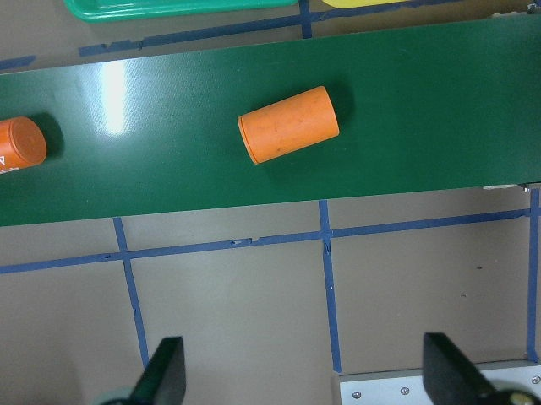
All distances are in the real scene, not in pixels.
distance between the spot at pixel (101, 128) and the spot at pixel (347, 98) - 23.4 cm
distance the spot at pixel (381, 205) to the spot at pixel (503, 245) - 15.0 cm
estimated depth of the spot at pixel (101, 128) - 37.7 cm
